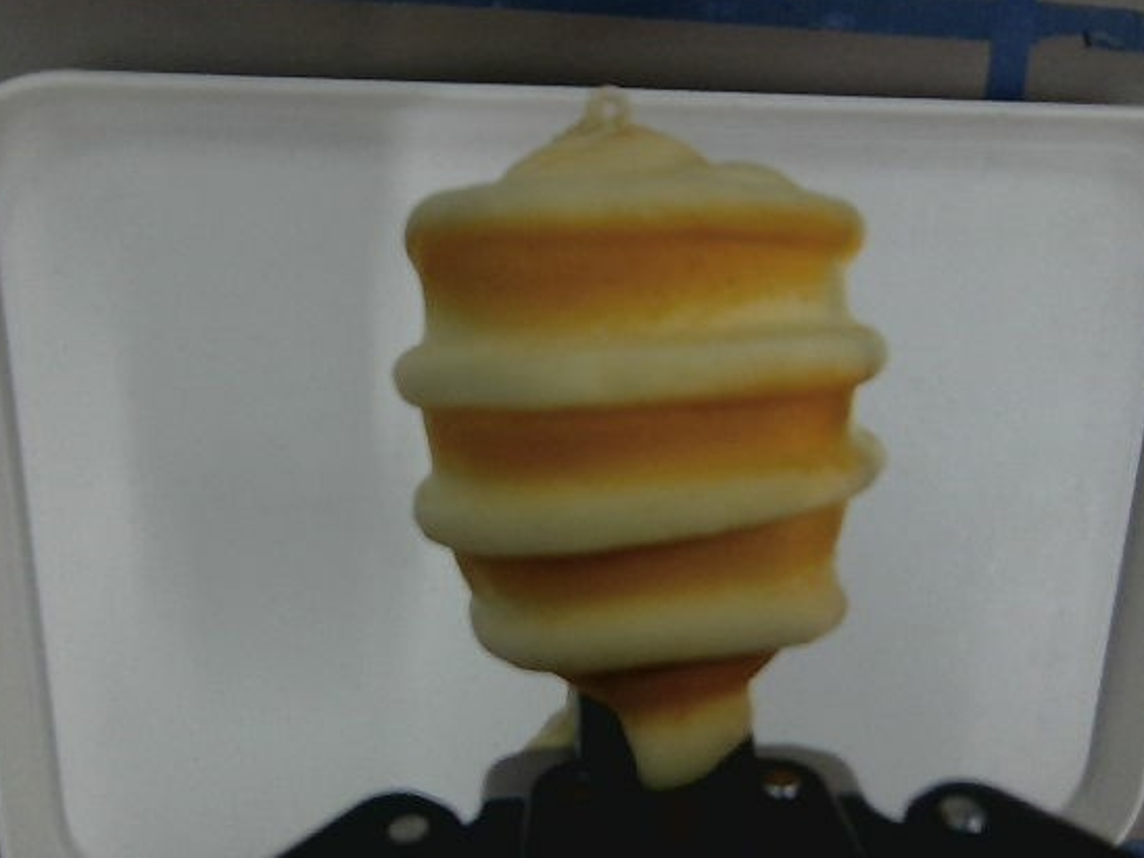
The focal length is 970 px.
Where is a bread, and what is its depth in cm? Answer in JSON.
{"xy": [637, 439], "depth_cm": 11.3}
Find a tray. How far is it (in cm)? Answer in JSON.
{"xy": [155, 483], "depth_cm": 23.2}
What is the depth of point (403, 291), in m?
0.228
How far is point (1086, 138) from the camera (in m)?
0.237
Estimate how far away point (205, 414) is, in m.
0.230
